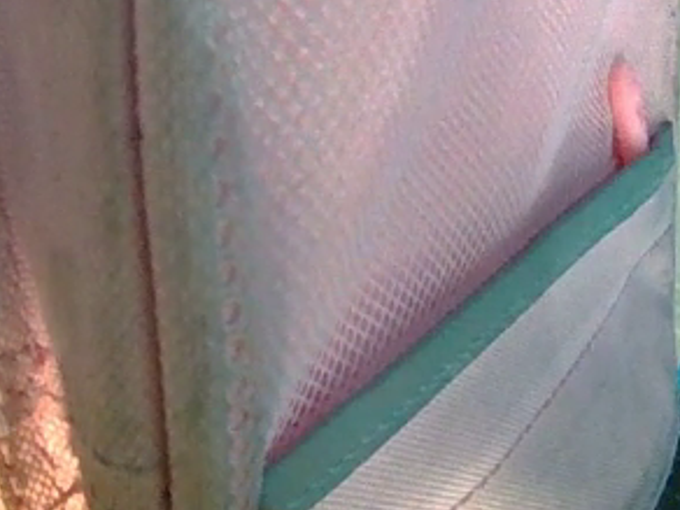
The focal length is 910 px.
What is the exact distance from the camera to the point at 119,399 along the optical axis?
2.83 inches

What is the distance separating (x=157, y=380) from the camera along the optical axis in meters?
0.071

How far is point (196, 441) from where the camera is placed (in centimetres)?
7.1

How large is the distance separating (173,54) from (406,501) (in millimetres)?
78

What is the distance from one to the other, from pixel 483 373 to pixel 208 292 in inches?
2.89

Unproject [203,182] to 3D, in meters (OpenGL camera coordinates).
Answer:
(-0.010, 0.006, -0.069)

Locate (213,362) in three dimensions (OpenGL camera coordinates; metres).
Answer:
(-0.010, -0.008, -0.071)

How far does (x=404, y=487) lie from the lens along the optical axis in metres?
0.123

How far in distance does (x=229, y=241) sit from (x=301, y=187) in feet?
0.042

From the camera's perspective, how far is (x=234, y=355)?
0.237 feet

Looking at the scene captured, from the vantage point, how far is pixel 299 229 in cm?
8.2

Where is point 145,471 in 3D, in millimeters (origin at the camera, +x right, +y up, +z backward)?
(-16, -18, -72)

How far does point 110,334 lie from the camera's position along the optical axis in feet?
0.235

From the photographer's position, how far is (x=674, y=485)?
0.738 m

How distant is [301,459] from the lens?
0.096 m
